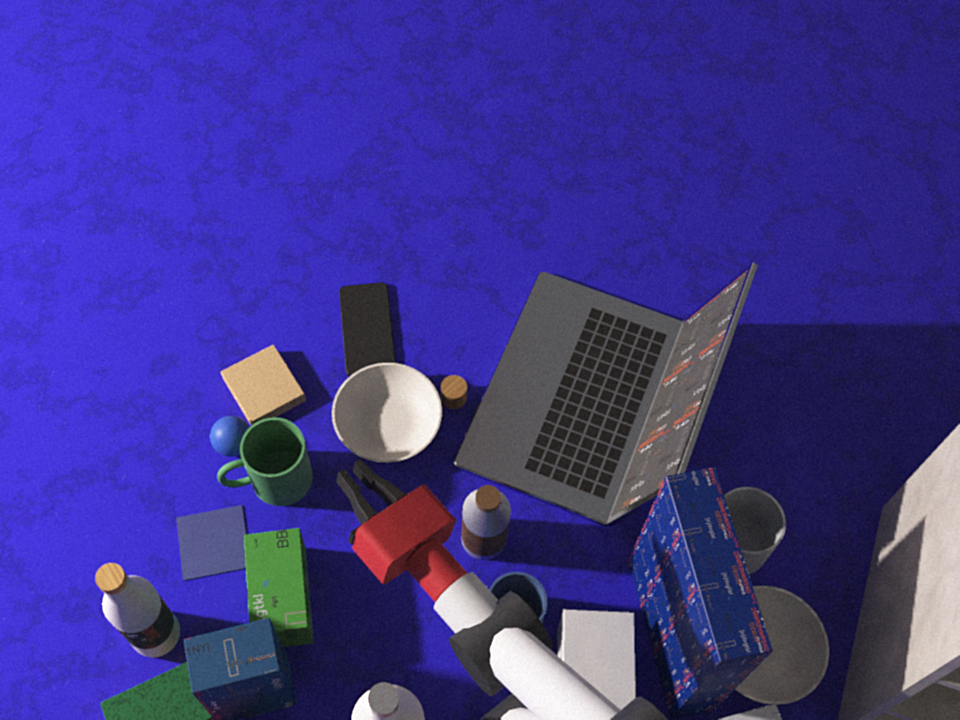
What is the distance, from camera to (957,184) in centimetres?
183.3

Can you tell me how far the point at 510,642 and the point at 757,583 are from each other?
51.5cm

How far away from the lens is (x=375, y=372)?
162.9 cm

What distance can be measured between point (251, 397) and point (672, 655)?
63.9 cm

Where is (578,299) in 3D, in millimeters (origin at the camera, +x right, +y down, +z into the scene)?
(139, -85, 1708)

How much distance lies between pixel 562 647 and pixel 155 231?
2.757 ft

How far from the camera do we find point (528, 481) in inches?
62.19

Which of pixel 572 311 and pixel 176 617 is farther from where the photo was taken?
pixel 572 311

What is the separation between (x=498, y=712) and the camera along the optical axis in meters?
1.33

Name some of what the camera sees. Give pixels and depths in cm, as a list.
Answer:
- bottle [137,611]: 134.0 cm
- cylinder [453,392]: 161.1 cm

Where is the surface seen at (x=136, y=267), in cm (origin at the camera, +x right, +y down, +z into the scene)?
(-48.9, -13.2, 172.5)

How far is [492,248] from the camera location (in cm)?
175.7

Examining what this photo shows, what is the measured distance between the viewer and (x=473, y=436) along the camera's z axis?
1.61 meters

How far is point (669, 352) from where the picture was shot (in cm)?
167.3

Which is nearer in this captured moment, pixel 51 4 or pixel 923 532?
pixel 923 532

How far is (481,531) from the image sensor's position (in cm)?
145.0

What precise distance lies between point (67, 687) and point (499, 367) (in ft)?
2.22

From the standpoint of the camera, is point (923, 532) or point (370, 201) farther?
point (370, 201)
